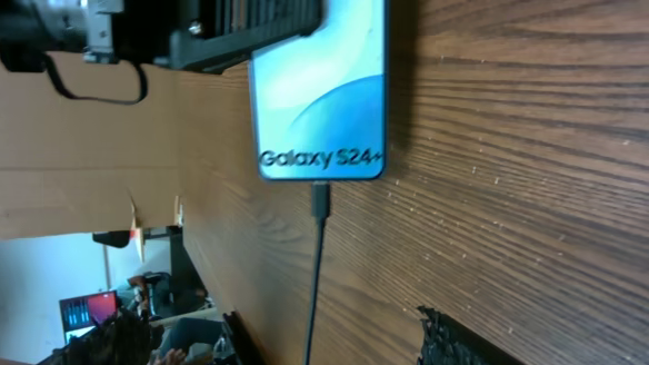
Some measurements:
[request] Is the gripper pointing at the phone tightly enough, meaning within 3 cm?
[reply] no
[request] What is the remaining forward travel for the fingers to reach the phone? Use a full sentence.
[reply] To be level with the phone, the gripper must still advance 13.6 cm.
